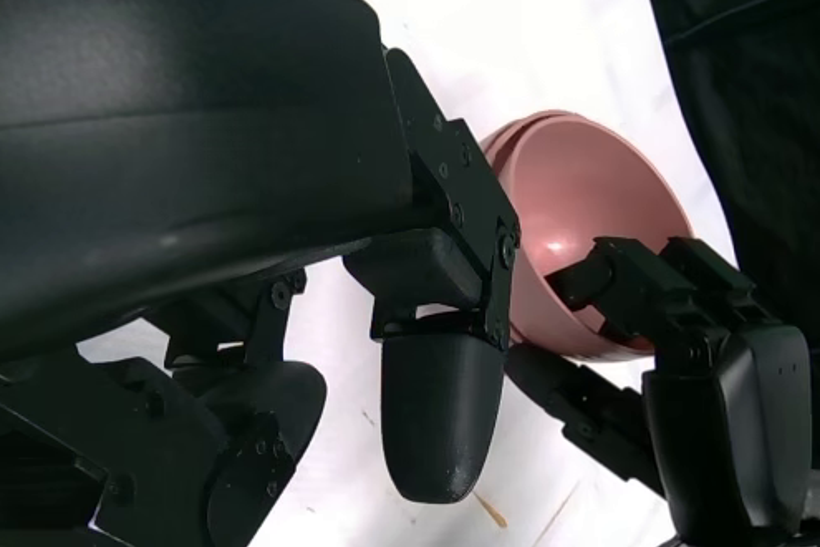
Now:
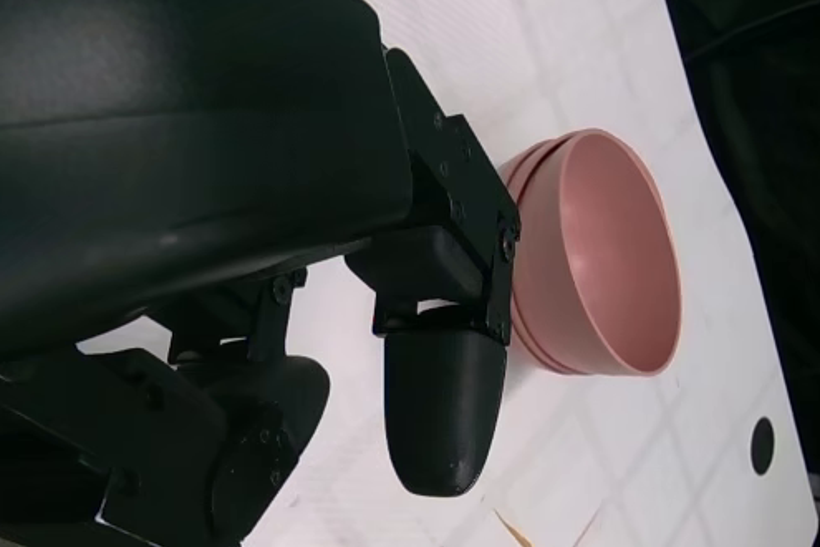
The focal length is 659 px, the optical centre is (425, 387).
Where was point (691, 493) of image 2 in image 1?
hidden
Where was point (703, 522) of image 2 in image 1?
hidden
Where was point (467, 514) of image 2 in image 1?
hidden
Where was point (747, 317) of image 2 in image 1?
hidden
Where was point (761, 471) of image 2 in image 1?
hidden
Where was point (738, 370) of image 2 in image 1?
hidden
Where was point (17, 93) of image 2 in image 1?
on the gripper
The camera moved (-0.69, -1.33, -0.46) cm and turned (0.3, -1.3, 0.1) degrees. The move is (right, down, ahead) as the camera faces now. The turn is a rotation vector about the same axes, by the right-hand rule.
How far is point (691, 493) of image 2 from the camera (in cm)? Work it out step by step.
In image 1: hidden, so can't triangulate
Depth ≈ 55.4 cm
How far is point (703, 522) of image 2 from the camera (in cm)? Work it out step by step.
In image 1: hidden, so can't triangulate
Depth ≈ 57.0 cm
